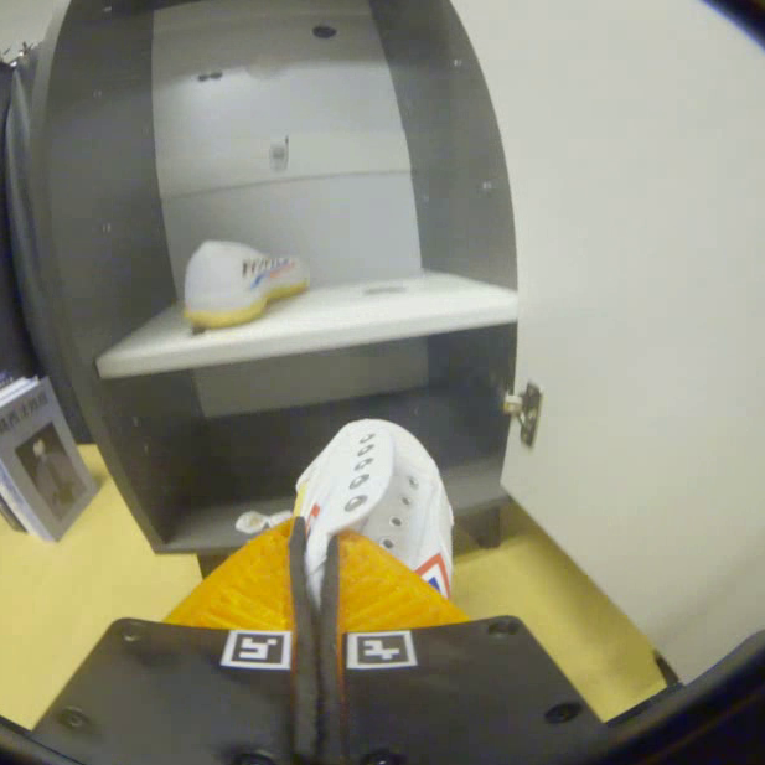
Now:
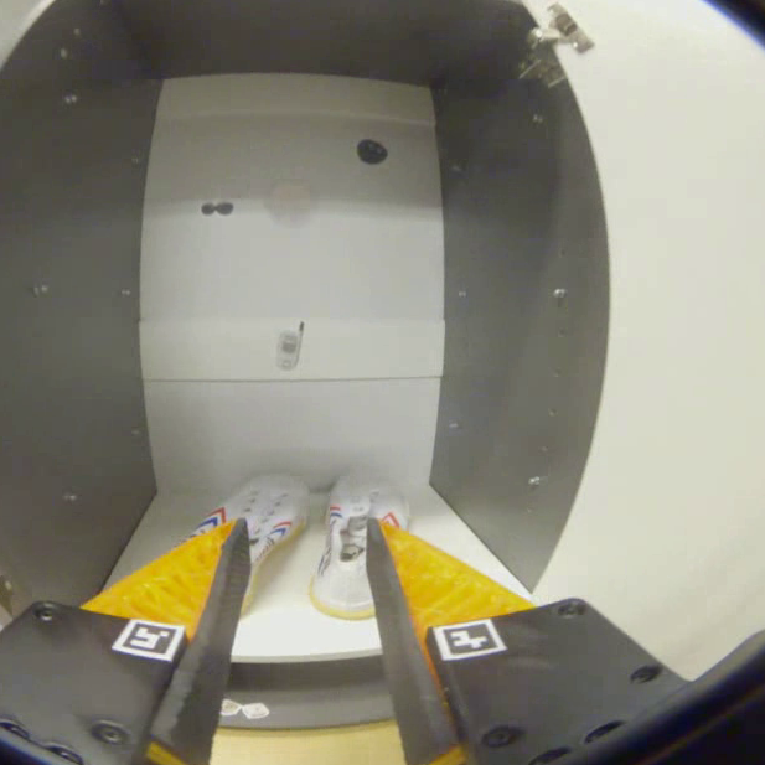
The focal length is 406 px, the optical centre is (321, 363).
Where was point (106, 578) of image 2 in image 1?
[132, 331]
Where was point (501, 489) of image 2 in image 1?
[468, 216]
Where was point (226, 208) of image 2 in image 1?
[217, 76]
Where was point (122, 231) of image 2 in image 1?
[139, 92]
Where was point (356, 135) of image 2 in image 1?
[310, 24]
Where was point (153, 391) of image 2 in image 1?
[170, 208]
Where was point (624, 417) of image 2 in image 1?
[510, 95]
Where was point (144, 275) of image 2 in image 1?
[157, 126]
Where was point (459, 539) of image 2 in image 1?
[448, 278]
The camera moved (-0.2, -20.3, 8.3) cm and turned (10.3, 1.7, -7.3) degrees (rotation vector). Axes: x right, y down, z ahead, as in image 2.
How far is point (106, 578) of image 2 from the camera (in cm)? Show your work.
In image 1: (132, 331)
Lens distortion: too large to triangulate
Depth by eye ≈ 26.2 cm
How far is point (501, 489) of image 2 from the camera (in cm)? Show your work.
In image 1: (468, 216)
Lens distortion: too large to triangulate
Depth by eye ≈ 30.6 cm
